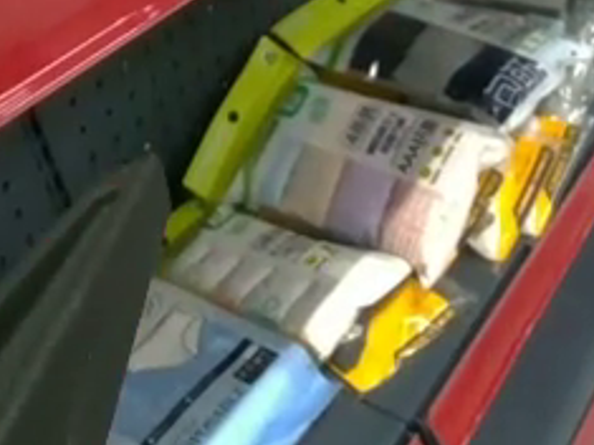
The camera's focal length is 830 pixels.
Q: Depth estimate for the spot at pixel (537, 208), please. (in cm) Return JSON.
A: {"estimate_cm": 64.5}
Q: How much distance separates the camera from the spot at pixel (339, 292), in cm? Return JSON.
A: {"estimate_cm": 57.8}
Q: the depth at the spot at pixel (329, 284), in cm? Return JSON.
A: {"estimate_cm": 58.2}
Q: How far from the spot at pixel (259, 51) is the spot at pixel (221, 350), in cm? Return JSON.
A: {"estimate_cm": 28.9}
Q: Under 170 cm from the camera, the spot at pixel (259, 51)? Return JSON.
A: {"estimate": true}
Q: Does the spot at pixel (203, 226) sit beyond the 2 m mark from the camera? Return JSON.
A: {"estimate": false}
